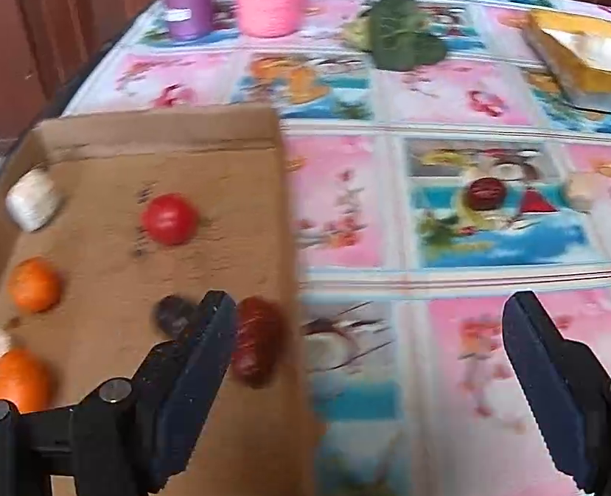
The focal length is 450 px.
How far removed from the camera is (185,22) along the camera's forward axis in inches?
18.37

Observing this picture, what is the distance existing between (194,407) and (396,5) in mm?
432

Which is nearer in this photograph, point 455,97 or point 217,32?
point 455,97

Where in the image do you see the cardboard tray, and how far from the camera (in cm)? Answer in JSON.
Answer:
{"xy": [167, 134], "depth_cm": 32.8}

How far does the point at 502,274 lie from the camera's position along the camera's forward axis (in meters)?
0.261

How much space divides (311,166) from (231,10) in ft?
1.121

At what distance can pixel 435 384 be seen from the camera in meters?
0.219

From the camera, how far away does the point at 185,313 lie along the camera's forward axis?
224 millimetres

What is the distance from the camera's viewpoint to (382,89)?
1.311ft

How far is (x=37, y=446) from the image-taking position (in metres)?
0.072

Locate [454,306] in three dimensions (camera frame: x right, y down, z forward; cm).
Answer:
(8.4, 3.5, 24.9)

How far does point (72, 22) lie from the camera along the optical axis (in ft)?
4.098

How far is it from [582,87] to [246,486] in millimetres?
429

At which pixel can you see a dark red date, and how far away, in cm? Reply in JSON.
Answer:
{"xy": [256, 349], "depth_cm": 21.0}

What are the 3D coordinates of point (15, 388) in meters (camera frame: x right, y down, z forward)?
(-0.145, 0.075, 0.184)

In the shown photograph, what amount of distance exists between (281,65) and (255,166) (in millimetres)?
164

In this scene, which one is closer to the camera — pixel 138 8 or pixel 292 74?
pixel 292 74

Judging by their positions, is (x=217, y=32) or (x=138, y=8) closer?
(x=217, y=32)

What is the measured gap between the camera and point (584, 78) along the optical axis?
1.149 feet
